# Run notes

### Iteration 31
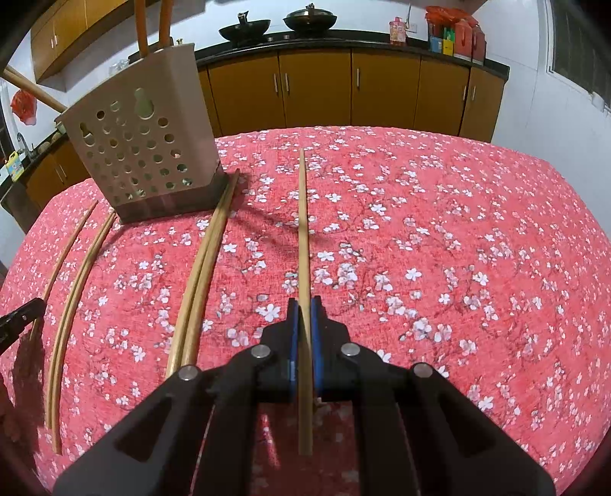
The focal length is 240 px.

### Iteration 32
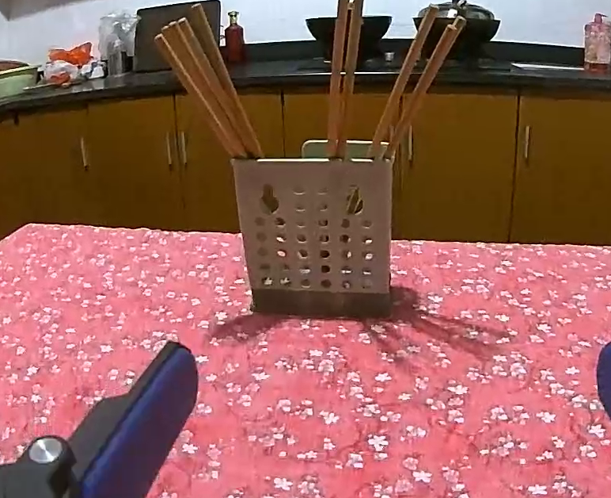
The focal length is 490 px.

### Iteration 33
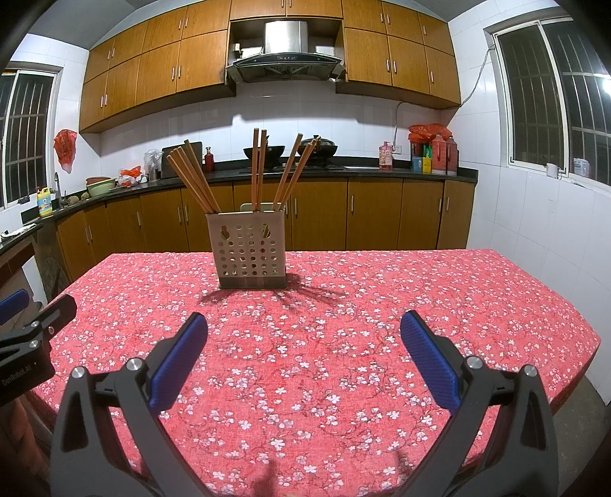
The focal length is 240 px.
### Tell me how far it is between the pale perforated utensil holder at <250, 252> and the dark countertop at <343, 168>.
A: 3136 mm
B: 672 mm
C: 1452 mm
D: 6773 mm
C

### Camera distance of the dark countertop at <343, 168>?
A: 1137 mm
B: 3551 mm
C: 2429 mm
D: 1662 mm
D

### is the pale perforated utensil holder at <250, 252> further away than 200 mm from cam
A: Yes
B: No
A

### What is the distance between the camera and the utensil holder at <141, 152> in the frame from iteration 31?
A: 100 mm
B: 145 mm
B

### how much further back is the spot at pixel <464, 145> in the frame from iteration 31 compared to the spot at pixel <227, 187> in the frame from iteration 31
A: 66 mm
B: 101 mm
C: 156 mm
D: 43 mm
A

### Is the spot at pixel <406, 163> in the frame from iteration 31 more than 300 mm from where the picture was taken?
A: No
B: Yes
A

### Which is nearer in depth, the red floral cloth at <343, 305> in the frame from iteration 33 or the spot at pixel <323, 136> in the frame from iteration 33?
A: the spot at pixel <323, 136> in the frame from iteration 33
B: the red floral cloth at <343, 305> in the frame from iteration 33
B

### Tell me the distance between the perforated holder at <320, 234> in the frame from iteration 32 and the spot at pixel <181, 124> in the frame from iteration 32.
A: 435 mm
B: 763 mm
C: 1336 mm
C

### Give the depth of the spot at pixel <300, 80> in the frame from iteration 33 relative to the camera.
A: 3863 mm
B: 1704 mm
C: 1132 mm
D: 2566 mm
B

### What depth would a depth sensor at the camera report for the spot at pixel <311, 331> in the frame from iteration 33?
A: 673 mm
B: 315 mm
B

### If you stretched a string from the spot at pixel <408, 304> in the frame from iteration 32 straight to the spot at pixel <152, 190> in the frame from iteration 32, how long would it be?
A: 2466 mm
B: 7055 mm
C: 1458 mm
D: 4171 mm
C

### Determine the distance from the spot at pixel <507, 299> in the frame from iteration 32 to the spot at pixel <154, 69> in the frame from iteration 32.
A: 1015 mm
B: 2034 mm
B

